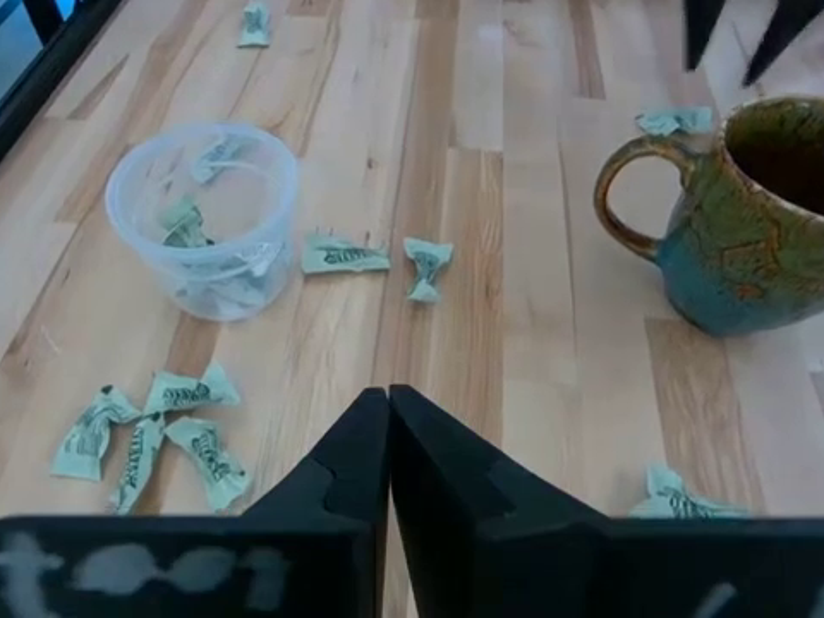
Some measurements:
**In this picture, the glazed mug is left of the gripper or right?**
Right

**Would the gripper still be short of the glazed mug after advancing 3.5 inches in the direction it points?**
Yes

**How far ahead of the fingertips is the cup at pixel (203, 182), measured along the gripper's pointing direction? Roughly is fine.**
10 inches

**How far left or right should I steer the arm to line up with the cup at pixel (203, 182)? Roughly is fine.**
Left by 4 inches

